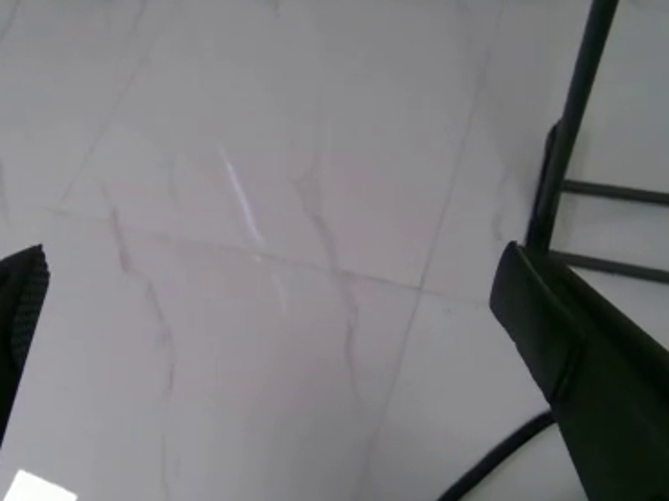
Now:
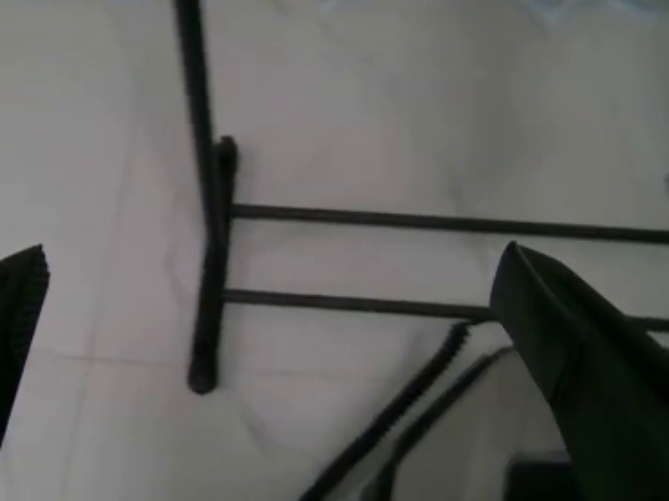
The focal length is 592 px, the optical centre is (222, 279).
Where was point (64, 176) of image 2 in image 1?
[409, 144]
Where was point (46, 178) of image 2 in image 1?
[394, 144]
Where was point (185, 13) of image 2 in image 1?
[602, 18]
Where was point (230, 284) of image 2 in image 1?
[554, 247]
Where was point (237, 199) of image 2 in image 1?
[568, 175]
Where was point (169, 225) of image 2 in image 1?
[500, 192]
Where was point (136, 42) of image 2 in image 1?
[481, 33]
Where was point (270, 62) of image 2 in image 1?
[614, 53]
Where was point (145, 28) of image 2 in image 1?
[490, 20]
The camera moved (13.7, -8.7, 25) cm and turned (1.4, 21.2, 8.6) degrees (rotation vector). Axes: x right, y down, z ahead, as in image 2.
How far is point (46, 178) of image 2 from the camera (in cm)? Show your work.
Match in image 1: (394, 144)
Lens distortion: small
Corrected for the turn = (394, 144) rotated by (-1.4, -21.2, -8.6) degrees = (151, 156)
Shift in x = 151 - 46 = 105 px
Pixels from centre = 151 - 222 = -71 px
Depth = (focal length × move right - pixels from centre × move ahead) / shift = (592 × 13.7 - (-71) × 25) / 105 = (8110.4 - (-1775)) / 105 = 9885.4 / 105 = 94.1 cm
